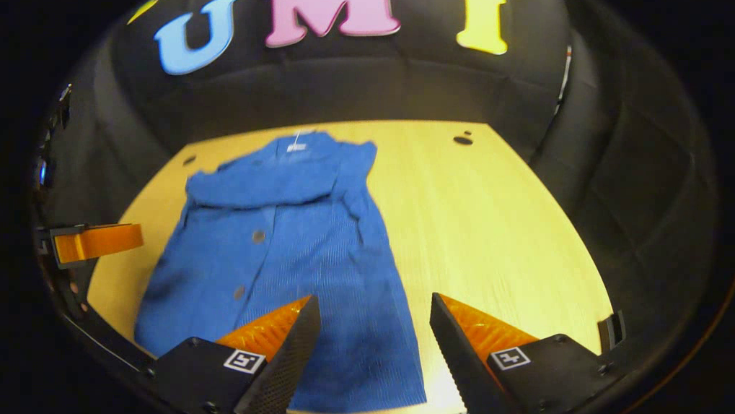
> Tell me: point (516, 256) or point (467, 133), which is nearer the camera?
point (516, 256)
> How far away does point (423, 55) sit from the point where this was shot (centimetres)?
46.7
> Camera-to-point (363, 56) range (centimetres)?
48.3
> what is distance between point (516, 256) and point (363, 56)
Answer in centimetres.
60.7
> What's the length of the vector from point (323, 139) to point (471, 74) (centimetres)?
46.6
